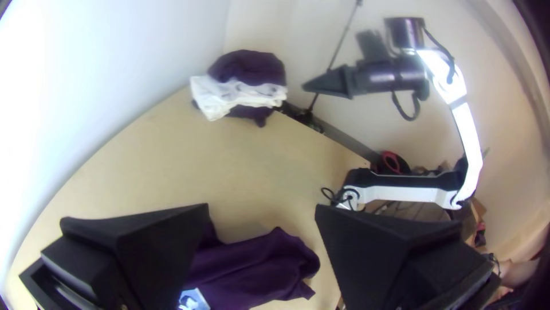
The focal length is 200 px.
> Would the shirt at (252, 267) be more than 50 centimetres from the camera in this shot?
No
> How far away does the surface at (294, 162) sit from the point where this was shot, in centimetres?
Around 57.6 centimetres
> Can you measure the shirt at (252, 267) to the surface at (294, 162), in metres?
Around 0.335 metres
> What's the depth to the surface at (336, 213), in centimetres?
Around 8.6 centimetres
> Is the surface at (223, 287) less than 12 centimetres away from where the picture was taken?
No
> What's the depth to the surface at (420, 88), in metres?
Around 0.217 metres
